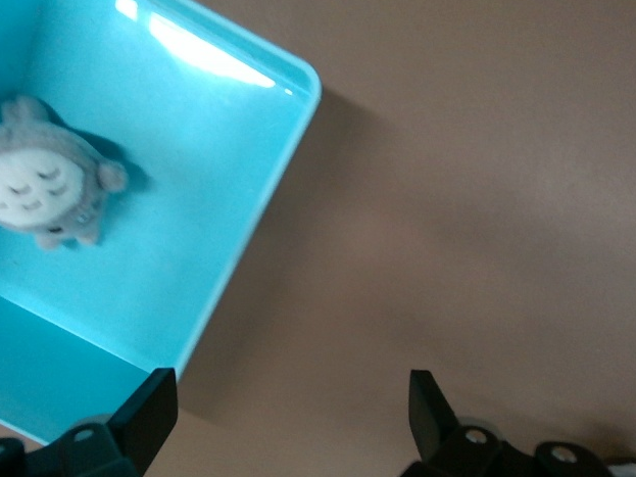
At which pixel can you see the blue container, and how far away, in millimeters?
[191, 146], 318 millimeters

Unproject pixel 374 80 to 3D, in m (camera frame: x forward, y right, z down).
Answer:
(0.292, 0.041, -0.117)

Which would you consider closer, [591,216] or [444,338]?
[591,216]

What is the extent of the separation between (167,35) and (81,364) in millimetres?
293

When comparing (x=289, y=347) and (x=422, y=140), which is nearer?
(x=422, y=140)

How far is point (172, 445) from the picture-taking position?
41.0 centimetres

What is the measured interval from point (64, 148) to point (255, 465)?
34.6 cm

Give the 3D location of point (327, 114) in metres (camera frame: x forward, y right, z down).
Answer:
(0.302, 0.007, -0.094)

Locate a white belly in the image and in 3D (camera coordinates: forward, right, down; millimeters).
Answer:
(43,188), at (277, -194, -35)

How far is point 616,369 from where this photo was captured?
1.119 feet

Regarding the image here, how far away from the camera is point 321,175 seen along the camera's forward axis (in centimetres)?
31.6

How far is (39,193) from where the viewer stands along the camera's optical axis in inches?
10.90

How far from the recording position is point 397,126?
30.0cm

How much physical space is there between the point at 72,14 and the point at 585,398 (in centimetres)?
53.1

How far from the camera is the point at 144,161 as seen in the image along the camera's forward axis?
1.065 ft

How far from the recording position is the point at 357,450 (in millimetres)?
390

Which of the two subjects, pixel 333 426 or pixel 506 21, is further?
pixel 333 426

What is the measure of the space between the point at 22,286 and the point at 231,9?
312 mm

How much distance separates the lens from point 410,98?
0.294 meters
